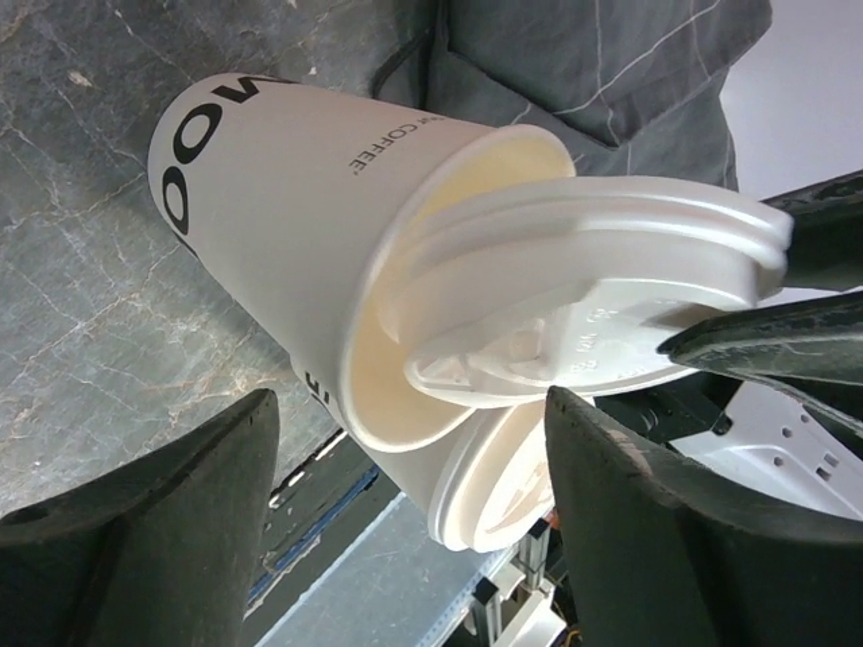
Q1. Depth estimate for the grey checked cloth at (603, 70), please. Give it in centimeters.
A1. roughly 26.1 cm

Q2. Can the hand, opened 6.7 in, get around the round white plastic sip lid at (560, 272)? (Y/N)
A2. Y

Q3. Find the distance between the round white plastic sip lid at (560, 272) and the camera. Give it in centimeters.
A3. roughly 10.2 cm

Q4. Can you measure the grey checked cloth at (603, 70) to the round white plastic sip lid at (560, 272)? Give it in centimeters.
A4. roughly 20.0 cm

